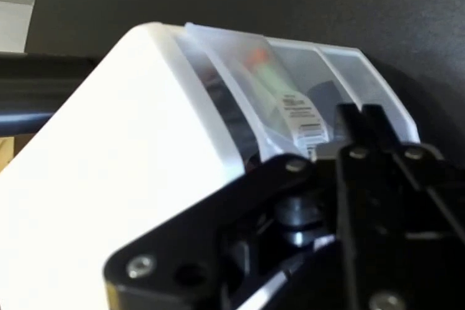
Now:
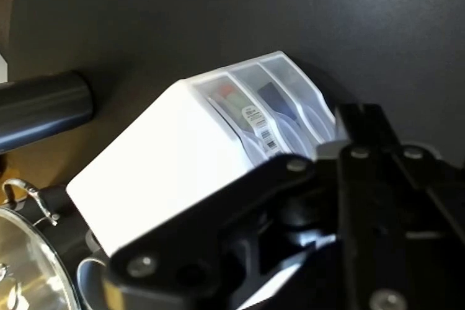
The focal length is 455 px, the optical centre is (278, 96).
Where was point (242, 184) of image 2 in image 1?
on the gripper
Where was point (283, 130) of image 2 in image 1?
hidden
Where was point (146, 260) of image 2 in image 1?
on the gripper
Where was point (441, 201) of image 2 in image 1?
on the gripper
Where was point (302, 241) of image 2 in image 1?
moved
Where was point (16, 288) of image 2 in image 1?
out of view
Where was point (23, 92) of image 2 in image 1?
[9, 67]
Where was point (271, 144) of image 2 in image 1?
hidden
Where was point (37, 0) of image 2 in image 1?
out of view
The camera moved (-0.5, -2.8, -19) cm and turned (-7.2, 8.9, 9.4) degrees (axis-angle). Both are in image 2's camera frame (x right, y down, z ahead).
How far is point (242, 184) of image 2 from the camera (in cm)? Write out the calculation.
Same point in image 1: it moves with the camera, so can't triangulate
Depth ≈ 11.4 cm
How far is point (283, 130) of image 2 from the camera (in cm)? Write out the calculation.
Same point in image 1: hidden, so can't triangulate
Depth ≈ 39.6 cm
